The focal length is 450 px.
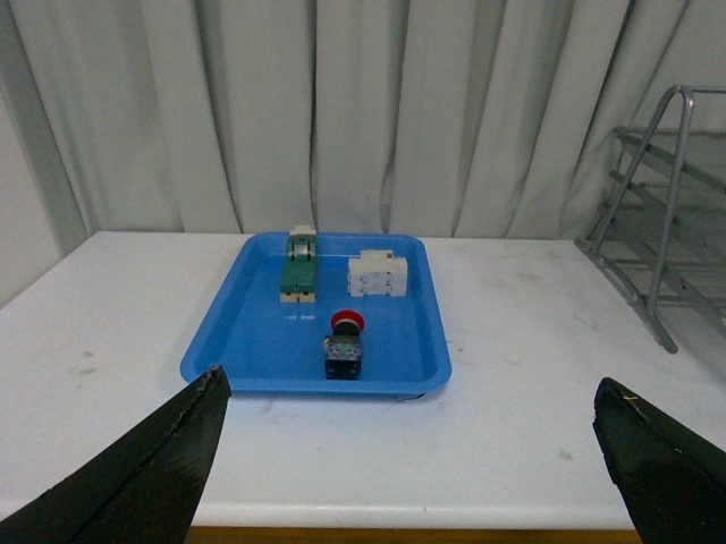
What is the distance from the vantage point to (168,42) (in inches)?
22.51

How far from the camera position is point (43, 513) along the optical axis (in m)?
0.061

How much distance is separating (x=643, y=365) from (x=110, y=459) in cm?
56.0

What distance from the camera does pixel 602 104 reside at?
2.059 feet

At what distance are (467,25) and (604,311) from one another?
0.406m

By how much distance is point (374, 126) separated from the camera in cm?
63.0

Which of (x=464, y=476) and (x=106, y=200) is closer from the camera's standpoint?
(x=464, y=476)

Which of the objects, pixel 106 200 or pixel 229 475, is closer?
pixel 229 475

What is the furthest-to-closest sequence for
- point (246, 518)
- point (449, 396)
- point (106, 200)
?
point (106, 200) → point (449, 396) → point (246, 518)

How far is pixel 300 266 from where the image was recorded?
60.5 cm

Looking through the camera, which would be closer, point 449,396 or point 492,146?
point 449,396

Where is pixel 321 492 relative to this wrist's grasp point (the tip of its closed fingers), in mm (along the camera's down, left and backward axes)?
(148, 41, -255)

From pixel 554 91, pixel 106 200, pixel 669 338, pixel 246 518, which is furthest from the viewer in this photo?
pixel 106 200

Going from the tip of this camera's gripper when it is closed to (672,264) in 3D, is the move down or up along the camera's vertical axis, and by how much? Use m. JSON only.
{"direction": "up", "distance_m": 0.039}

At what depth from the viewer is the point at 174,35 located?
1.863 feet

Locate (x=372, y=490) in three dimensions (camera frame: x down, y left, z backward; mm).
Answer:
(169, -8, -360)

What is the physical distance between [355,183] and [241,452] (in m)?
0.426

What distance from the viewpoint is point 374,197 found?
27.35 inches

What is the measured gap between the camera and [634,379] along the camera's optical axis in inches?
18.91

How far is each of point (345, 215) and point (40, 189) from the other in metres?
0.439

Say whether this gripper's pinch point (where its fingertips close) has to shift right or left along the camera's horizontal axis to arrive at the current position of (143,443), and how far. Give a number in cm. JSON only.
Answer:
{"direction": "left", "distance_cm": 4.5}

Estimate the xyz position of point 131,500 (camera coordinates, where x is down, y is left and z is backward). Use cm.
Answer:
(3.3, 3.5, -6.7)

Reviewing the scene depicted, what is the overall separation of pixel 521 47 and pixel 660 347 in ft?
1.363

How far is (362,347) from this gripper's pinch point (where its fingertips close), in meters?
0.413

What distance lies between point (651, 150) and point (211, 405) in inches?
25.83

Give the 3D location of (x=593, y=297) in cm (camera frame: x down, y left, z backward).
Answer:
(2.6, -31.6, -61.5)

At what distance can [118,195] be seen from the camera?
27.59 inches
